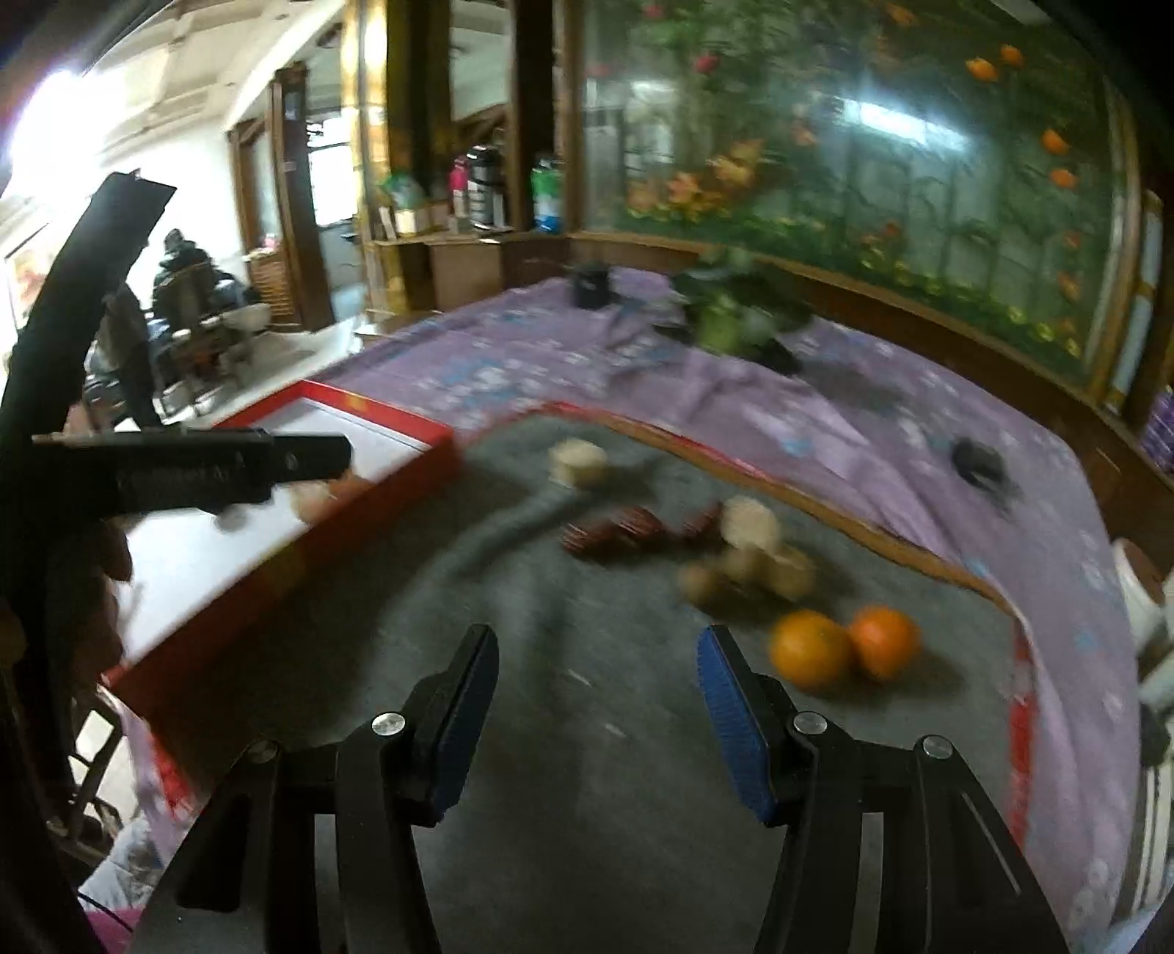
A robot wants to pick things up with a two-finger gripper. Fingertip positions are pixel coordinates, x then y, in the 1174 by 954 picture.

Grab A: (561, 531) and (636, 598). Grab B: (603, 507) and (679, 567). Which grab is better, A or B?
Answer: B

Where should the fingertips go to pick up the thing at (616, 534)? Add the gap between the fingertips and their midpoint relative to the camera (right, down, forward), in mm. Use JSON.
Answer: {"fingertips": [[617, 572], [630, 503]], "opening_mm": 53, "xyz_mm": [17, 7, 242]}

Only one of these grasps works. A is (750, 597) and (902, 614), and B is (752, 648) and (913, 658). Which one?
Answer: B

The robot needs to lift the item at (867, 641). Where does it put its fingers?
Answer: [[834, 614], [847, 704]]

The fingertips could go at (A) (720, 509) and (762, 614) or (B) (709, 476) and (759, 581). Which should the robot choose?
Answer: A

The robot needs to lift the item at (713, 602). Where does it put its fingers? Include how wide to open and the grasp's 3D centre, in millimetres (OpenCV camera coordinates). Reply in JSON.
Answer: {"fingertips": [[716, 500], [754, 631]], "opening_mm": 90, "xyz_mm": [73, 19, 224]}

